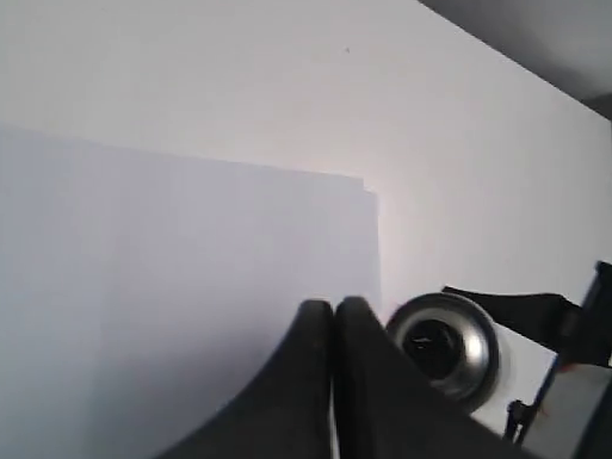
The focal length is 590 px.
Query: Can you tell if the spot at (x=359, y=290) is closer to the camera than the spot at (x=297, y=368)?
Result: no
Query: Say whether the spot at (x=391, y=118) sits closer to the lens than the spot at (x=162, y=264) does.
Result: no
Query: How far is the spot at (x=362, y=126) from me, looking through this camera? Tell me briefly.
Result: The depth of the spot at (x=362, y=126) is 0.466 m.
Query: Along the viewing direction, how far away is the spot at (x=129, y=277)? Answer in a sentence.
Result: The camera sees the spot at (x=129, y=277) at a depth of 0.322 m.
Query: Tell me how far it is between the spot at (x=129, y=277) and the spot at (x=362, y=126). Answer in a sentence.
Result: The segment joining the spot at (x=129, y=277) and the spot at (x=362, y=126) has a length of 0.227 m.
